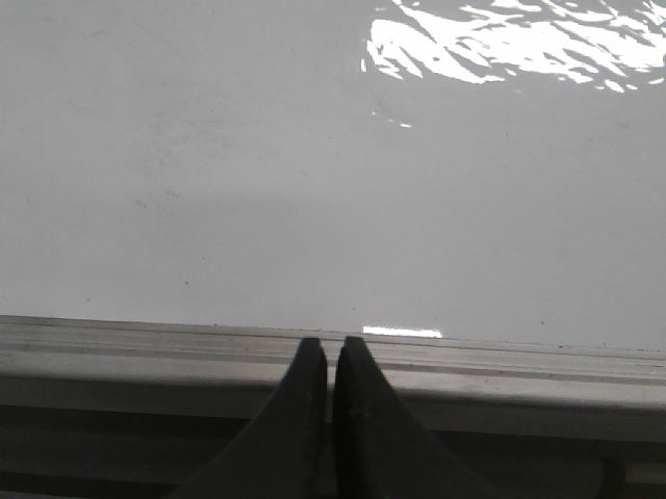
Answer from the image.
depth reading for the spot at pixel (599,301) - 18.1 centimetres
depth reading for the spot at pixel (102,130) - 19.2 centimetres
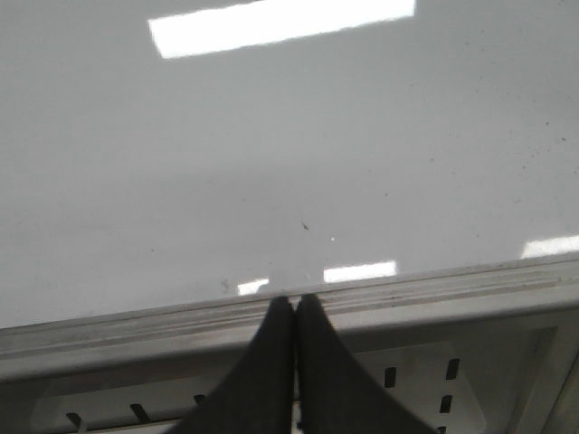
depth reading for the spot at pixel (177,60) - 18.4 centimetres
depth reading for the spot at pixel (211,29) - 18.5 centimetres
